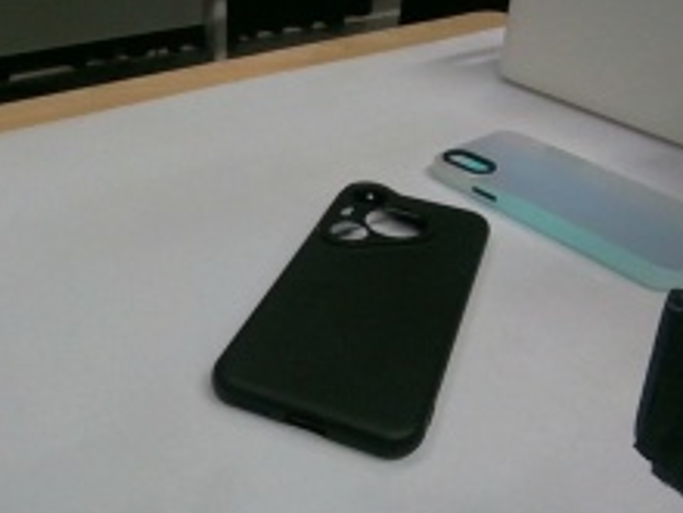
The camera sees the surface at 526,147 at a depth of 0.427 meters.
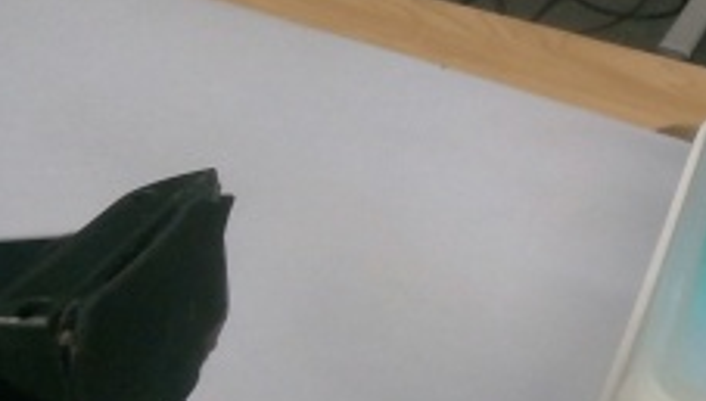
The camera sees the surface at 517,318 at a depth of 0.285 meters.
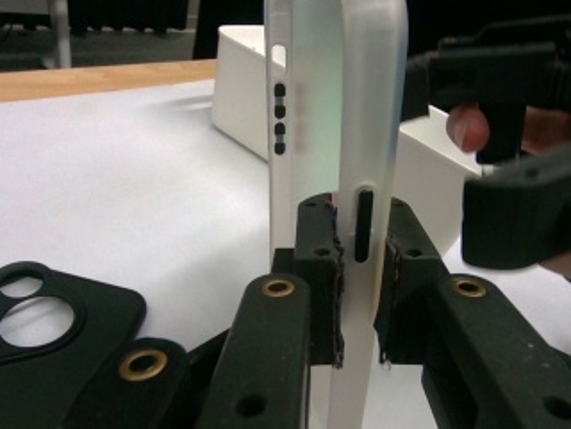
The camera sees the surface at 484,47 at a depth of 0.147 meters.
